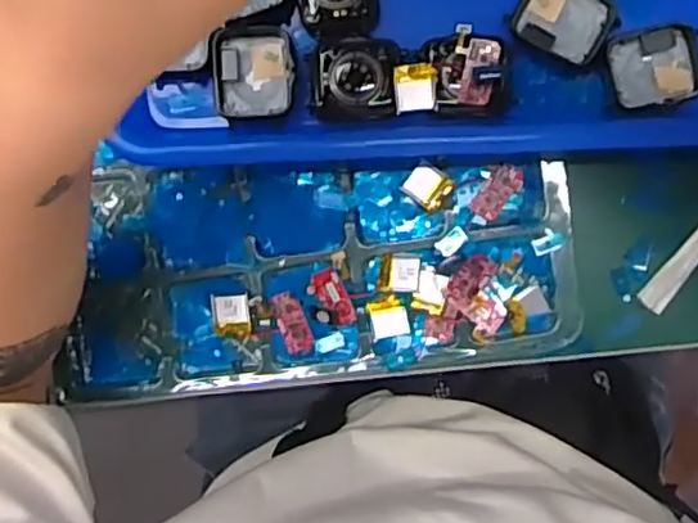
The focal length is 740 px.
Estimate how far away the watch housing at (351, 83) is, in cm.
34.2
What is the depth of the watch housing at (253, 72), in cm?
34.5
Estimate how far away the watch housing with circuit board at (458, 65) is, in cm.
34.1
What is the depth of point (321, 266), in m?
0.357
